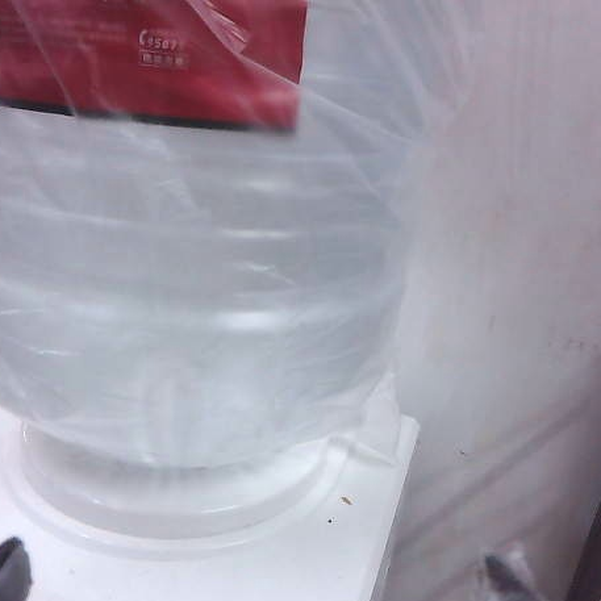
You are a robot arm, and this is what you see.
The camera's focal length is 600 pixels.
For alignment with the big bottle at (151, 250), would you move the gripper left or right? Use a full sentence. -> For alignment with the big bottle at (151, 250), the direction of travel is left.
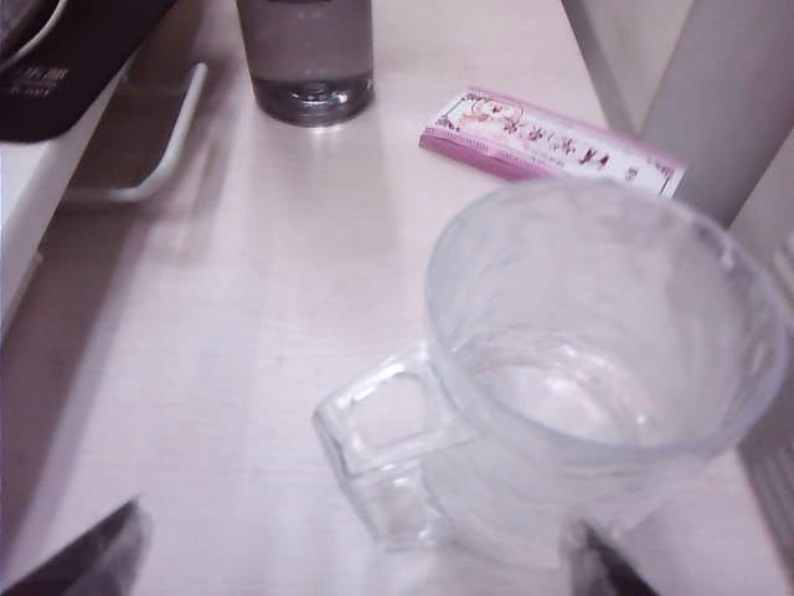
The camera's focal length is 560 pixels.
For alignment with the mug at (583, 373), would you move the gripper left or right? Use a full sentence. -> For alignment with the mug at (583, 373), the direction of travel is right.
